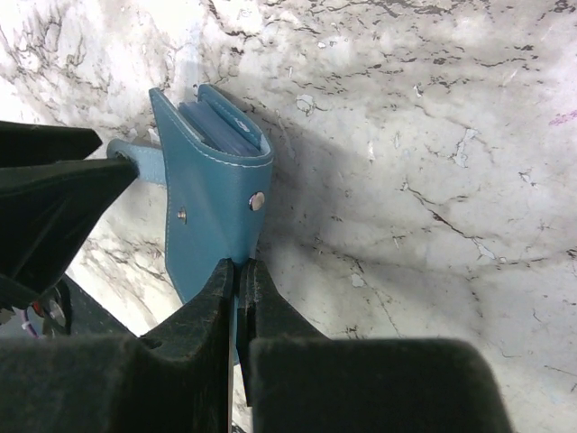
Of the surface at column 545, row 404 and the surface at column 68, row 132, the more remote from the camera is the surface at column 68, row 132.
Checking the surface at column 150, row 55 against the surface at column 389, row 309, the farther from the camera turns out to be the surface at column 150, row 55.
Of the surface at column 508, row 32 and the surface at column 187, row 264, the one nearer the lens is the surface at column 508, row 32.
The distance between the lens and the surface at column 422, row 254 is 5.6 in.
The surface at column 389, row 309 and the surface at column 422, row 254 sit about 1.1 in from each other.
